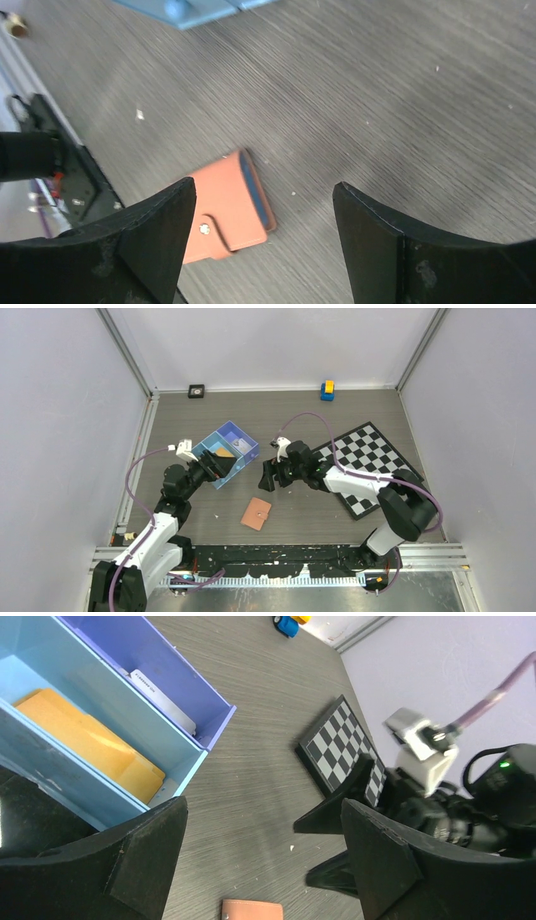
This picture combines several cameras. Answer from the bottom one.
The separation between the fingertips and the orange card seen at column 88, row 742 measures 16.8 centimetres.
